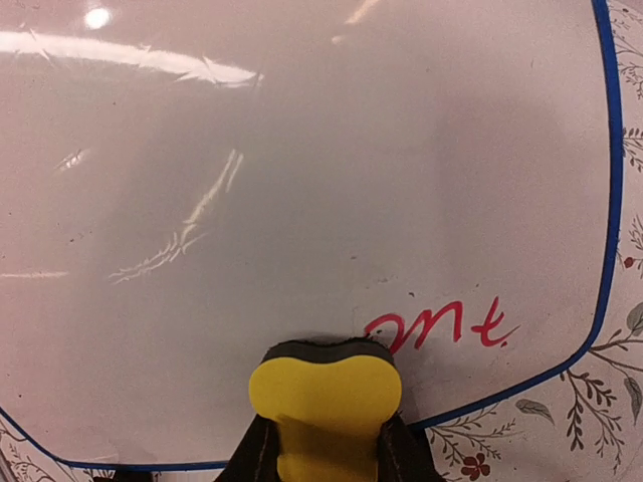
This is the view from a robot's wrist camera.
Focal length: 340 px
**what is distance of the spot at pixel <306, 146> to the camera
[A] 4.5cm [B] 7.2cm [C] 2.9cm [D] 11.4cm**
B

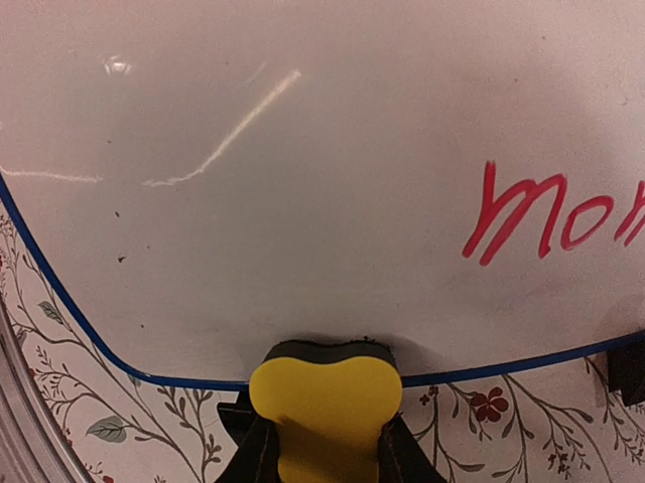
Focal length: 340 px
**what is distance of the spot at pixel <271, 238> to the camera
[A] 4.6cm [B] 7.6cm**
B

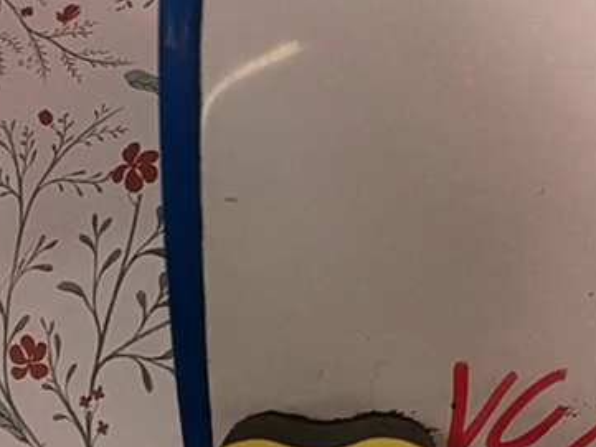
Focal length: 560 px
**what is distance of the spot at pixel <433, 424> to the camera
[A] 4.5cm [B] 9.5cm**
B

